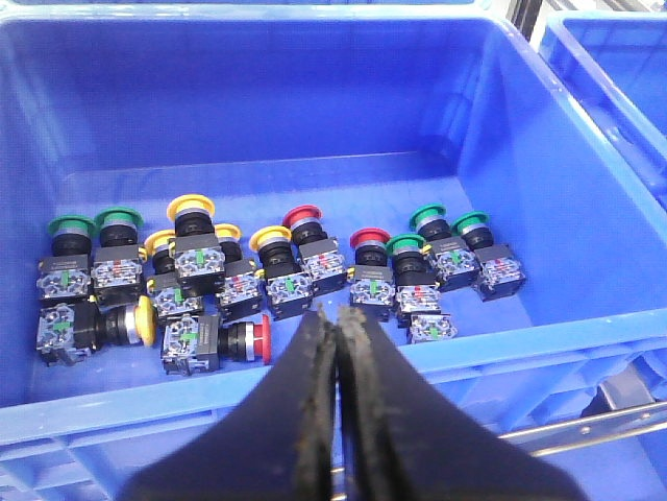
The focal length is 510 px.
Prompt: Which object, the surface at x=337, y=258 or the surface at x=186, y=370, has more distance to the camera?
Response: The surface at x=337, y=258

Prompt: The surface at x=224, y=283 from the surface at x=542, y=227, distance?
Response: 0.262 metres

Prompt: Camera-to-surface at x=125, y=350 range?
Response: 0.387 metres

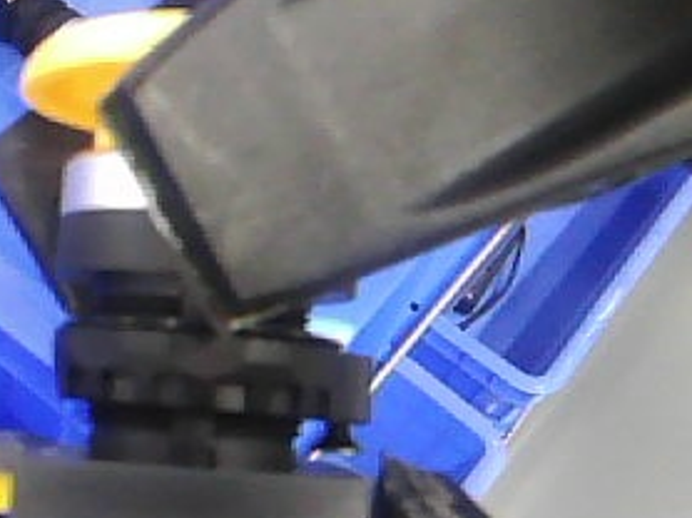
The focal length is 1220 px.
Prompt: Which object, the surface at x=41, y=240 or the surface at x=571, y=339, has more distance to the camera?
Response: The surface at x=571, y=339

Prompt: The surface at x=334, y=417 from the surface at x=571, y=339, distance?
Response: 0.943 metres

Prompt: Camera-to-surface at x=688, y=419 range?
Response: 1.546 metres

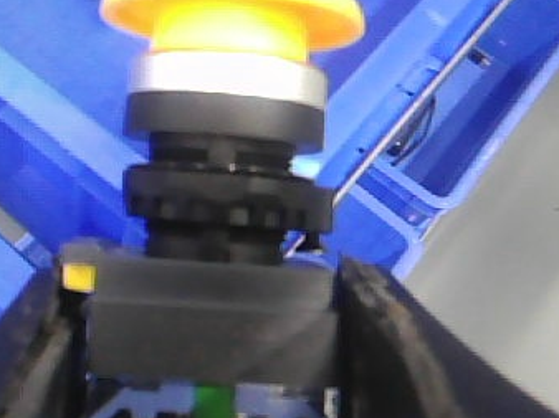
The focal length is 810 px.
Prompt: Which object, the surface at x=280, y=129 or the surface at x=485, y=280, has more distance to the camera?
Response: The surface at x=485, y=280

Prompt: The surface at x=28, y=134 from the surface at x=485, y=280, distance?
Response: 1.261 metres

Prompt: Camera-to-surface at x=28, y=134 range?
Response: 0.287 metres

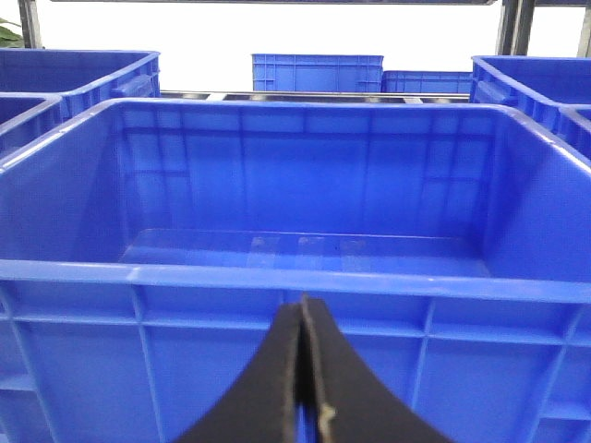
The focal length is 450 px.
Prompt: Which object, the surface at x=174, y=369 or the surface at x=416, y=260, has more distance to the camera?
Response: The surface at x=416, y=260

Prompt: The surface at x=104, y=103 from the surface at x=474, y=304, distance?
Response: 0.422 metres

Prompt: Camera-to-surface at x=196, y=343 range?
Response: 0.230 metres

